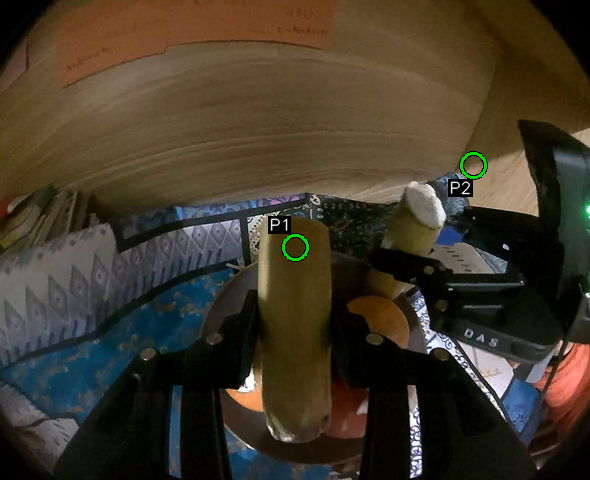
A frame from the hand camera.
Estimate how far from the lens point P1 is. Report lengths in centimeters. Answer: 10.7
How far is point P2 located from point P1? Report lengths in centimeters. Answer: 38.5
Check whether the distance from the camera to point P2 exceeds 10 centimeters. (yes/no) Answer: Yes
